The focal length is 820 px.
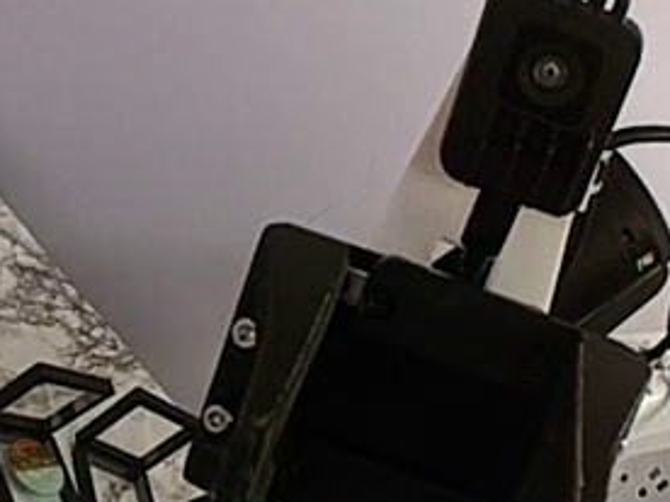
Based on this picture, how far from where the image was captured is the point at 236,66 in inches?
29.39

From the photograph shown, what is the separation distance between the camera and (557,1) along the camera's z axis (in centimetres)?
17.5

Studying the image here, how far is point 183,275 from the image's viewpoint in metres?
0.779

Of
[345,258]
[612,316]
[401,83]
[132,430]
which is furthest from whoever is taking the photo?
[401,83]

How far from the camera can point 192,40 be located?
74.8cm

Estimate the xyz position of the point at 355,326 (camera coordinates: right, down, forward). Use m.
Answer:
(0.005, 0.018, 0.195)

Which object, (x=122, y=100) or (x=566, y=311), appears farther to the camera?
(x=122, y=100)

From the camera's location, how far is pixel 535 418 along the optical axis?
19.2cm

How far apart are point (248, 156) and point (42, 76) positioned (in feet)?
0.745

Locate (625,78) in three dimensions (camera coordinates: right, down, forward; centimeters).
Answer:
(6.6, -4.1, 17.9)

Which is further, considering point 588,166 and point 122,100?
point 122,100

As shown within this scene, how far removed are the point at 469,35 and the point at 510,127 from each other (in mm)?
559

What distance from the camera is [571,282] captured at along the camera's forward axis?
10.72 inches

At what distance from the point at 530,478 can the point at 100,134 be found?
0.673 metres

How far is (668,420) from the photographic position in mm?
377

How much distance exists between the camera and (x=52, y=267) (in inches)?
28.78

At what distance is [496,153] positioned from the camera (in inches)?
7.69

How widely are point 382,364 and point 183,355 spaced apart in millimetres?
620

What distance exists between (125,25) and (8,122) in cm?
15.6

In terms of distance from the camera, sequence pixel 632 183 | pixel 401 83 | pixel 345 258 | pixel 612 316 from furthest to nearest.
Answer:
pixel 401 83 > pixel 612 316 > pixel 632 183 > pixel 345 258

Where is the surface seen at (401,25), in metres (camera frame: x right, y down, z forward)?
(0.061, -0.205, 0.725)

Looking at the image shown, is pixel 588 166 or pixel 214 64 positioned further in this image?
pixel 214 64

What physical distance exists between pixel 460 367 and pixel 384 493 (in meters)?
0.037
